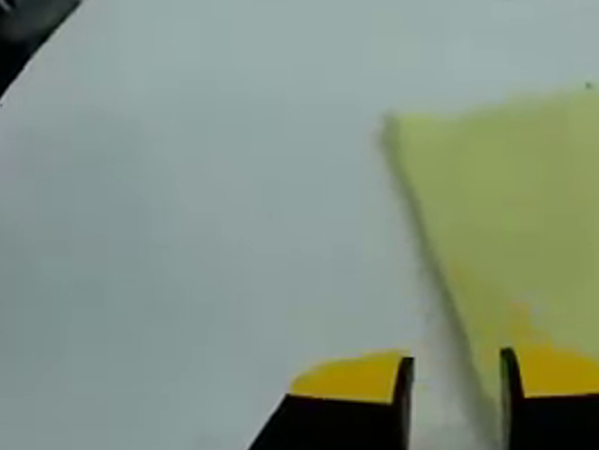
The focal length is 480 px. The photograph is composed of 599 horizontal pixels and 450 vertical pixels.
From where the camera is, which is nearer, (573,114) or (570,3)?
(573,114)

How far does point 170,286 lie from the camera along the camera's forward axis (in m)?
0.200

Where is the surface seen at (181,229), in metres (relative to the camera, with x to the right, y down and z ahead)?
(-0.056, 0.004, 0.222)

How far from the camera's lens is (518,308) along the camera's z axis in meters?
0.156

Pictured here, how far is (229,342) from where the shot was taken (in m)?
0.178

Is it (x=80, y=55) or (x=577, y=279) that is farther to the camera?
(x=80, y=55)

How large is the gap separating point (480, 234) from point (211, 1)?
14.45 inches

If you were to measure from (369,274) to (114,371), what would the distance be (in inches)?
4.38

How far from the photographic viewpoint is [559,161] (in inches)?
8.14

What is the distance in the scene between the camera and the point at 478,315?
0.160 meters

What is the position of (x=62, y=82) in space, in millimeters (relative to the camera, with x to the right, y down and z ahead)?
(-206, -104, 356)

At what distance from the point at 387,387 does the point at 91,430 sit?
0.412ft

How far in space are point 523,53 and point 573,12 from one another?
106mm

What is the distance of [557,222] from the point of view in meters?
0.182

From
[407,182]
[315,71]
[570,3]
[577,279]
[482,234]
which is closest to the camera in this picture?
[577,279]

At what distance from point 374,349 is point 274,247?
0.064m

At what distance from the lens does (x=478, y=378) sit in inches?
5.87

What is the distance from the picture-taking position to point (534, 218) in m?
0.185

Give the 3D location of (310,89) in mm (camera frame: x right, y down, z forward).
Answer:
(5, -83, 289)

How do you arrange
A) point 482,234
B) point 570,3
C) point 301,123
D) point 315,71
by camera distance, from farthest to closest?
point 570,3
point 315,71
point 301,123
point 482,234

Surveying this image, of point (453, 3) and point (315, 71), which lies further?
point (453, 3)

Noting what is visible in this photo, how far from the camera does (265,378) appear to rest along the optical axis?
6.52 inches

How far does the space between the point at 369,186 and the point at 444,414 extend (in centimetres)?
11.3
